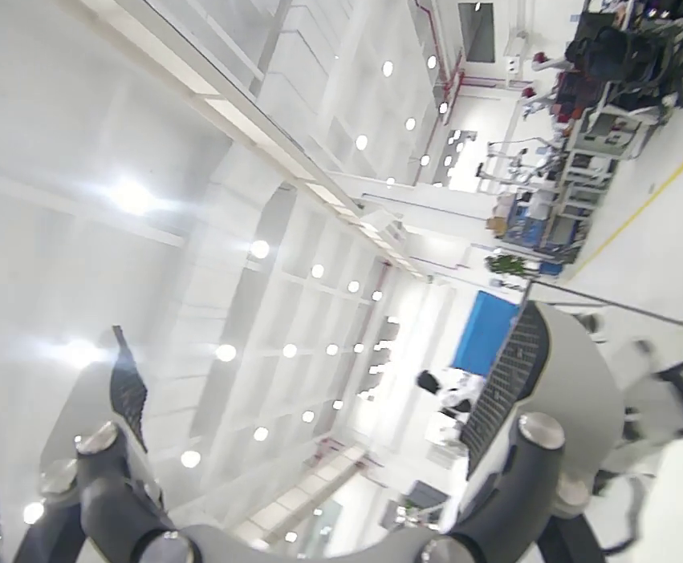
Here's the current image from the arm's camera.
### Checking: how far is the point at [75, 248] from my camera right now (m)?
3.36 meters

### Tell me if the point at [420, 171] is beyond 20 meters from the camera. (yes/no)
no

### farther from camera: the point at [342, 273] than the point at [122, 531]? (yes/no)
yes

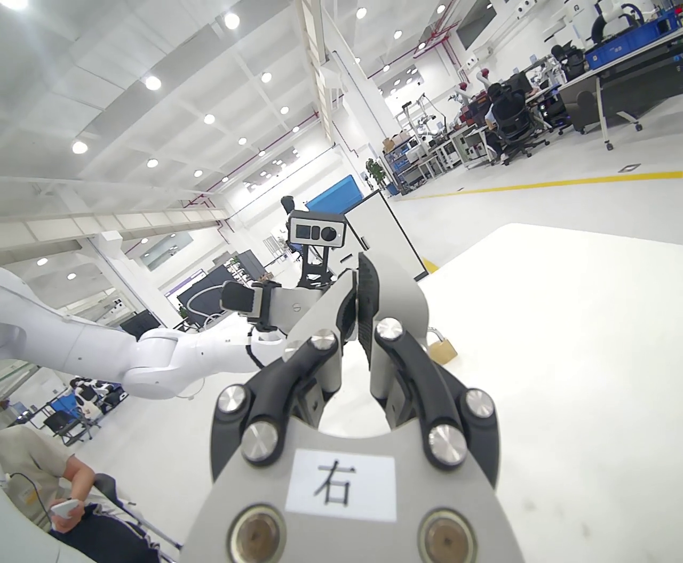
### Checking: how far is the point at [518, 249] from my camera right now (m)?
0.50 meters

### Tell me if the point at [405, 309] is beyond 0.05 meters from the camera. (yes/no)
yes

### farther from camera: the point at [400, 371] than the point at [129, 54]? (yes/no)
no

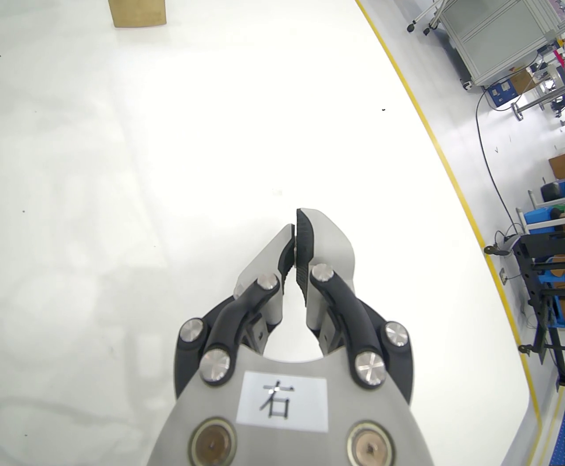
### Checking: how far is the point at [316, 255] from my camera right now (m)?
0.09 meters

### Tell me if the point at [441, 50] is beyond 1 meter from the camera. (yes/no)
yes

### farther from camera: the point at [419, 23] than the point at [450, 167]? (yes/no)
yes

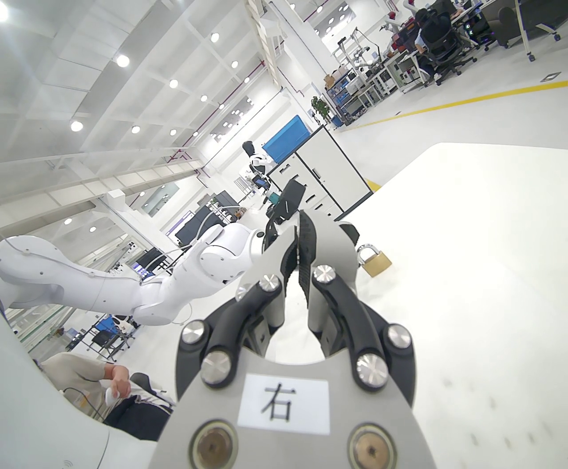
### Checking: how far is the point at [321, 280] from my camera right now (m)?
0.10 meters

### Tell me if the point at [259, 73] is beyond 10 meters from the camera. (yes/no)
no

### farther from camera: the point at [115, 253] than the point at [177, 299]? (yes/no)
yes

